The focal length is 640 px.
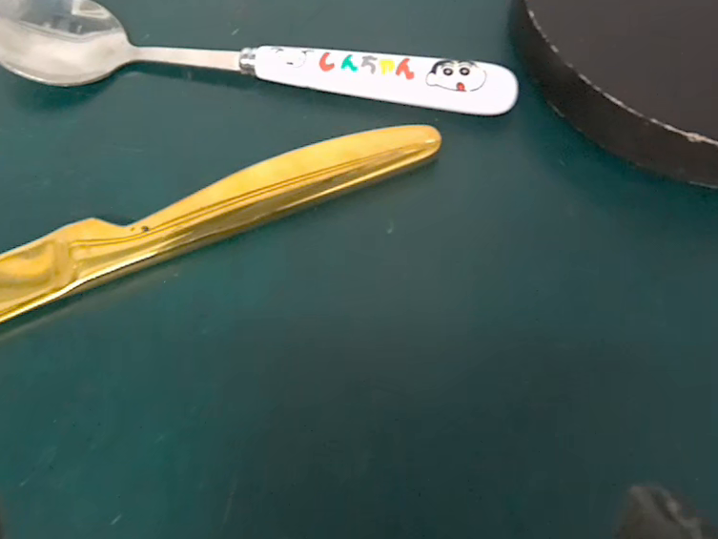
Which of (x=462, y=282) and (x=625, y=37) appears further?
(x=625, y=37)

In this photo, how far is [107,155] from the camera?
0.20 meters

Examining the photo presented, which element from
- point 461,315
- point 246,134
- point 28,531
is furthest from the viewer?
point 246,134

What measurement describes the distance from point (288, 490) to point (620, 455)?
8.2cm

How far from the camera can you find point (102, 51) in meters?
0.22

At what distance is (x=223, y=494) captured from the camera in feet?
0.54

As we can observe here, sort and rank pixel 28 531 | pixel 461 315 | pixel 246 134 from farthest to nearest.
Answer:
pixel 246 134 > pixel 461 315 > pixel 28 531

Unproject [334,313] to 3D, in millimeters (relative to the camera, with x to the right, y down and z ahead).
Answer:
(-8, 11, 186)

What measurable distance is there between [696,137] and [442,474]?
0.12m

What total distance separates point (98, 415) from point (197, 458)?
0.096 feet

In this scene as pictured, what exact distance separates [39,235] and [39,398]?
49 mm

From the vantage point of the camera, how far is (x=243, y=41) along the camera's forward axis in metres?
0.23

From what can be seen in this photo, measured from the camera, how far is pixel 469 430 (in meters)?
0.17

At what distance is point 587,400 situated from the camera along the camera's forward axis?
180 mm

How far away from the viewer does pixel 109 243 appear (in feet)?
0.61

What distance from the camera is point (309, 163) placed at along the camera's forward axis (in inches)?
7.92

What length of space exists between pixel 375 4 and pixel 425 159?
0.07 metres

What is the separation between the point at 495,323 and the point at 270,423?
67 millimetres

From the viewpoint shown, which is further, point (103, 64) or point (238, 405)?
point (103, 64)

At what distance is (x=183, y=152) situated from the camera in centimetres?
20.8

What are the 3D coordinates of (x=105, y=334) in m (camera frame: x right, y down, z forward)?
(-0.072, 0.017, 0.179)

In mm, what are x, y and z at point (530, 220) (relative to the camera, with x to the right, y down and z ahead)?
(51, -15, 204)
